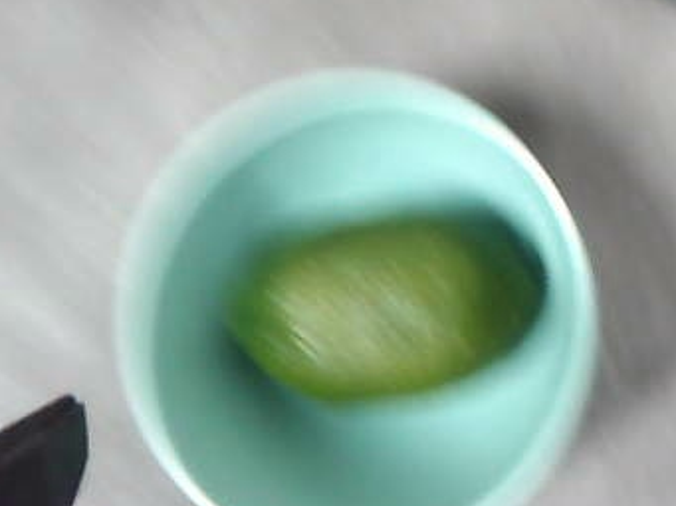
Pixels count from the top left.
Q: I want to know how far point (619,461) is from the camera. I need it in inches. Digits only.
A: 9.8
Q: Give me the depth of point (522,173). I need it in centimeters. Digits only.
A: 21.4
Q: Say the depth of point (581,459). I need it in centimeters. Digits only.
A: 25.4
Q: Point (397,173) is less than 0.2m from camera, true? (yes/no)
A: no
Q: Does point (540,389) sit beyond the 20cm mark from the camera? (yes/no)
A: yes
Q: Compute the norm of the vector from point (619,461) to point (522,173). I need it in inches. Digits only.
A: 3.6
